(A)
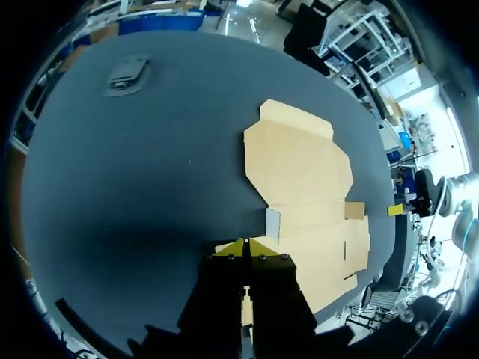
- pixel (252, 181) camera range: 8.3 inches
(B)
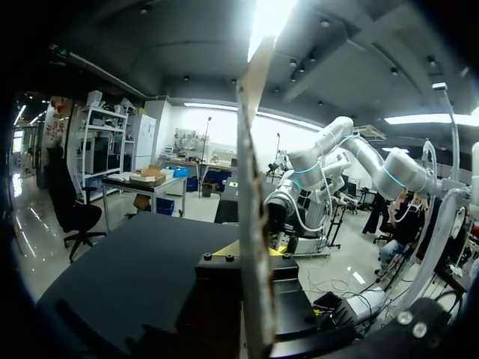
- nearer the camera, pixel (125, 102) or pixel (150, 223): pixel (150, 223)
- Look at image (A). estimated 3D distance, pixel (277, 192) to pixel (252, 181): 1.7 inches
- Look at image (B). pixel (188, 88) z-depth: 154.3 inches
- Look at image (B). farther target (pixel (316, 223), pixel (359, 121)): pixel (359, 121)
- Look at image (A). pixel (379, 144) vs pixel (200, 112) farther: pixel (379, 144)
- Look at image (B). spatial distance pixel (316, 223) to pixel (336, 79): 123.1 inches
